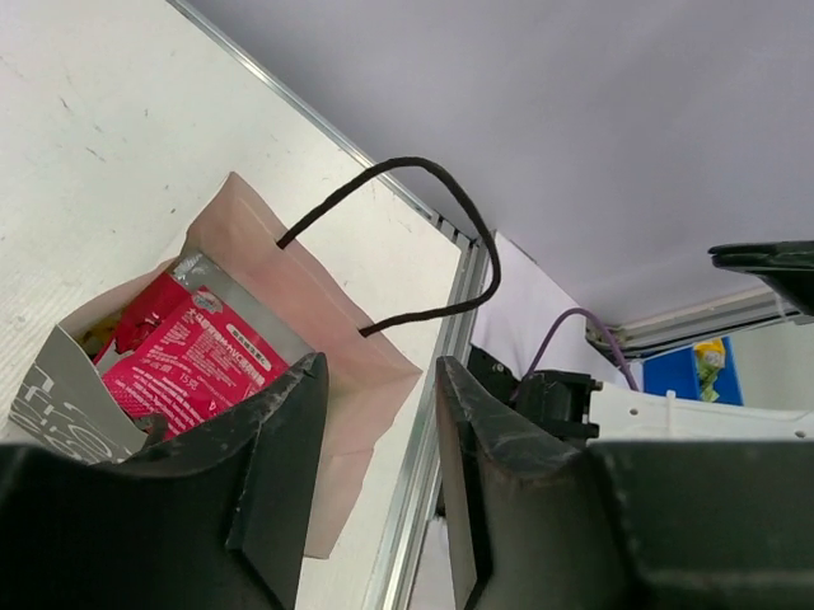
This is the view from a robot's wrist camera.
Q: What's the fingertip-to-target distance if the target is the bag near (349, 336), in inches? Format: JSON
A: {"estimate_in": 3.9}
